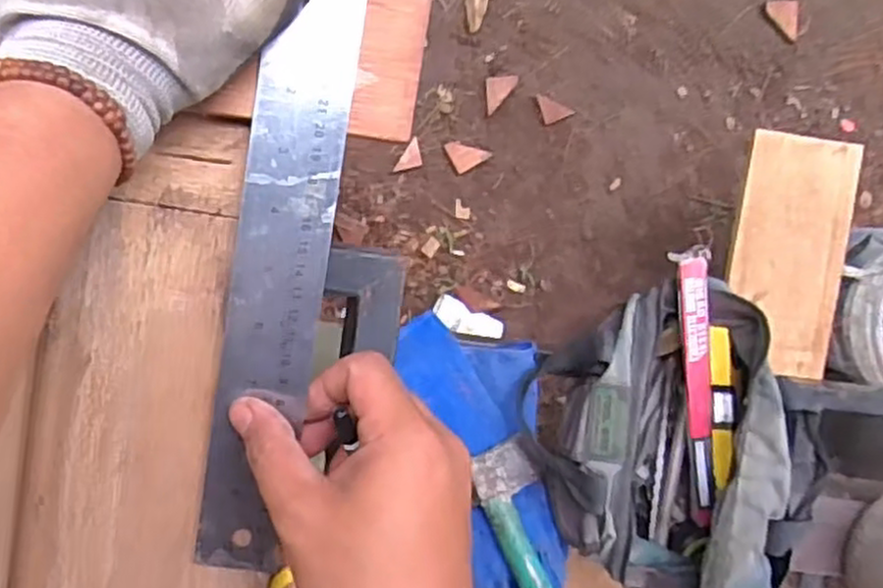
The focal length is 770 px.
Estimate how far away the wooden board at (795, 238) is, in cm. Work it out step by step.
Endpoints: (820, 138), (778, 375)
Actual size ≈ 39.0 cm
Apparent size = sqrt((820 - 778)^2 + (375 - 138)^2) = 241 px
Depth = focal length * actual size / apparent size = 770 * 39.0 / 241 = 124.6 cm
